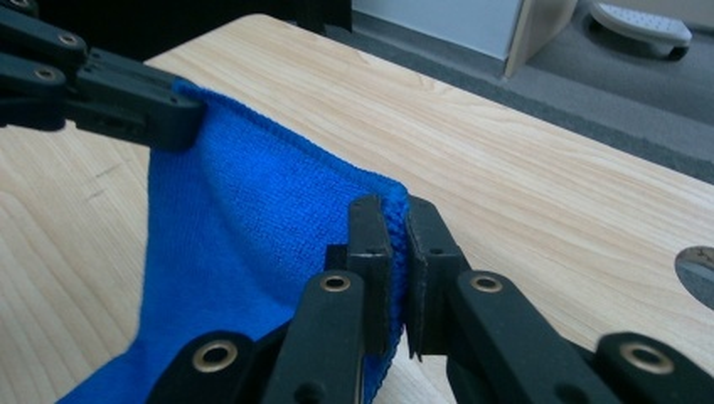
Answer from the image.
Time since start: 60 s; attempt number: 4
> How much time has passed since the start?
60 s
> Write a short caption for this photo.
Two black robot grippers hold up a blue cloth over a wooden table.
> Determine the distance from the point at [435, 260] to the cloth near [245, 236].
Approximately 9.2 cm.
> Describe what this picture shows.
A blue cloth is held between two black grippers above a light wood-grain tabletop, with a grey floor in the background.
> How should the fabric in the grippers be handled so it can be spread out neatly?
Hold it by two corners, pull gently until the edge is taut, then lower it flat onto the table.
